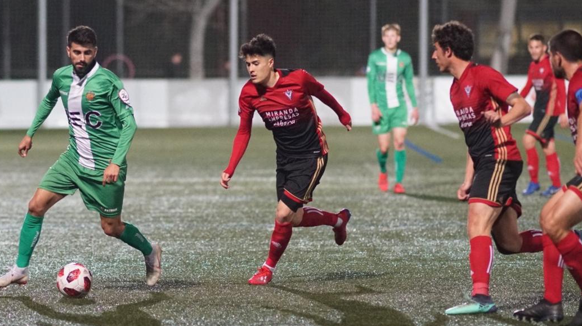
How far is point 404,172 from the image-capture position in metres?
28.2

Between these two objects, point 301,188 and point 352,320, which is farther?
point 301,188

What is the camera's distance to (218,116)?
4980 cm

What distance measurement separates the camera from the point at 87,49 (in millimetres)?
12509

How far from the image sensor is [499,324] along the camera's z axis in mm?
10719

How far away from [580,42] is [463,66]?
4.47 feet

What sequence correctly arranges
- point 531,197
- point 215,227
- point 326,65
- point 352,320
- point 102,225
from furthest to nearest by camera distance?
1. point 326,65
2. point 531,197
3. point 215,227
4. point 102,225
5. point 352,320

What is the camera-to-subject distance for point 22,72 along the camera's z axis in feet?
200

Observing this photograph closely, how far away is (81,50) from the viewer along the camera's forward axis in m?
12.5

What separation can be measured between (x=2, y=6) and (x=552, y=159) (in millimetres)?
40855

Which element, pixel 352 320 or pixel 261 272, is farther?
pixel 261 272

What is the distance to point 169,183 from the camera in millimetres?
26014

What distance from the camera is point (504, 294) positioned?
485 inches

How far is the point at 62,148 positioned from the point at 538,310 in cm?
2660

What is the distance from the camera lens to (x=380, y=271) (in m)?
14.1

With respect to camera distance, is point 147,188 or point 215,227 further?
point 147,188

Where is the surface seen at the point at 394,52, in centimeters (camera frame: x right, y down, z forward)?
(116, -125, 2369)

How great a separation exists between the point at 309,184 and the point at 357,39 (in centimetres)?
4445

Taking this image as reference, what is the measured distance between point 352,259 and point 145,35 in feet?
162

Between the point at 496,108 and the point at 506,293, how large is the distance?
4.48 feet

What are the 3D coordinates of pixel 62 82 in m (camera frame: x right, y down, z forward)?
(-1.38, -0.49, 12.77)

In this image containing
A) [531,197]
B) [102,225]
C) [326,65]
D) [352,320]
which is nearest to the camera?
[352,320]

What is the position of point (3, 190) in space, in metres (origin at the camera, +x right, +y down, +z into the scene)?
(-3.39, 0.32, 24.86)
